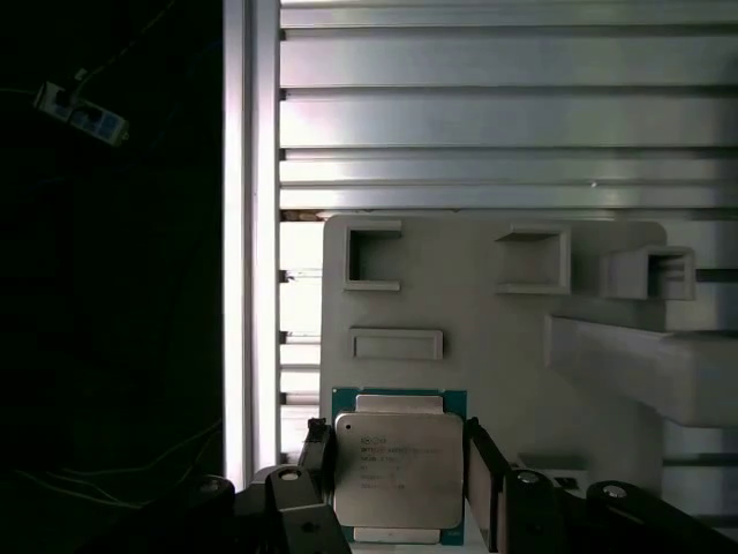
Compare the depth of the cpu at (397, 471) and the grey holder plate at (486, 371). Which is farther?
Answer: The grey holder plate is further.
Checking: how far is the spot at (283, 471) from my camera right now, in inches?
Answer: Roughly 4.4 in from the viewpoint.
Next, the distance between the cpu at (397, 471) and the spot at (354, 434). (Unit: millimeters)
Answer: They're about 18 mm apart.
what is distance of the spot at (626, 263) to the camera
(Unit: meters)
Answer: Maybe 0.262 m.
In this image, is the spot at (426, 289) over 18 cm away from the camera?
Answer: yes
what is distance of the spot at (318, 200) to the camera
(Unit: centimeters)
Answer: Maybe 30.0 cm.
